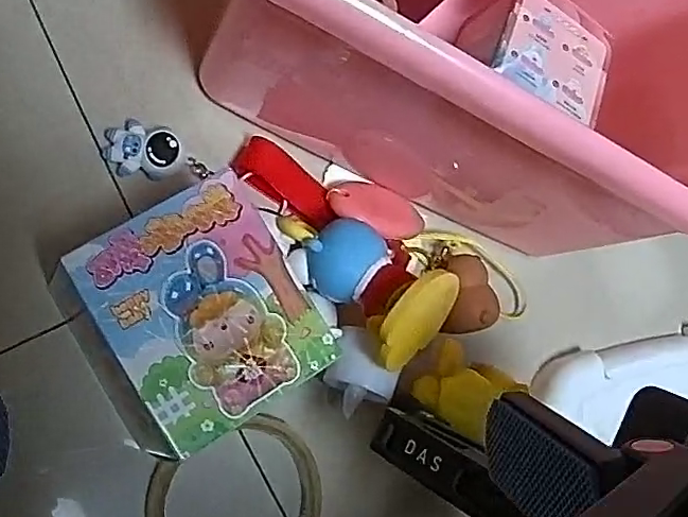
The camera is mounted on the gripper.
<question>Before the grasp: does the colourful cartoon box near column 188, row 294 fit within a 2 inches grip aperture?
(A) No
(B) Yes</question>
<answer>(A)</answer>
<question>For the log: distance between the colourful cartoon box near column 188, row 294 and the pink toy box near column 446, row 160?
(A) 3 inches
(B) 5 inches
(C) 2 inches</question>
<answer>(B)</answer>
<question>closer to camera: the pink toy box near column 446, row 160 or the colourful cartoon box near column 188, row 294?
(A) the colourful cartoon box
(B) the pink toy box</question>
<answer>(A)</answer>
